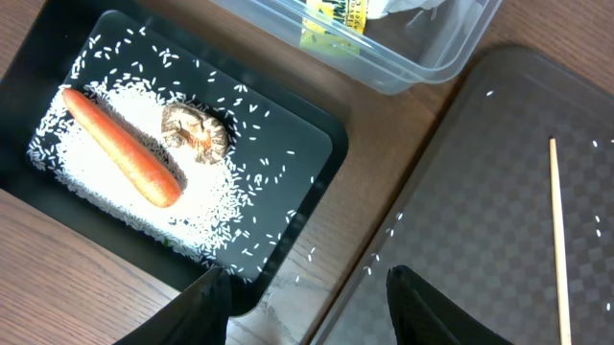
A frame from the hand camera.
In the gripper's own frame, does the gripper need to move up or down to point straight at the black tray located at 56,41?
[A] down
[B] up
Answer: B
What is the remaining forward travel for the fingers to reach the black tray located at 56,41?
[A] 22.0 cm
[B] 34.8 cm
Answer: A
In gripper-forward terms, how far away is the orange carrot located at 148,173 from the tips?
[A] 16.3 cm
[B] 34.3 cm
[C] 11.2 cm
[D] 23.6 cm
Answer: A
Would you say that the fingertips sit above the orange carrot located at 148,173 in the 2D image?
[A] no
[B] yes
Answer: A
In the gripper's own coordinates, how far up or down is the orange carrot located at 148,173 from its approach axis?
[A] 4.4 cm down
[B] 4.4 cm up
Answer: A
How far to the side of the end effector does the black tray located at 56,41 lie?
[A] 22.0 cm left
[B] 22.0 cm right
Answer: A
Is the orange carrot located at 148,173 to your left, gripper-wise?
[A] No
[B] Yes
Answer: B
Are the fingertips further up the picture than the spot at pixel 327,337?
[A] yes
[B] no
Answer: A
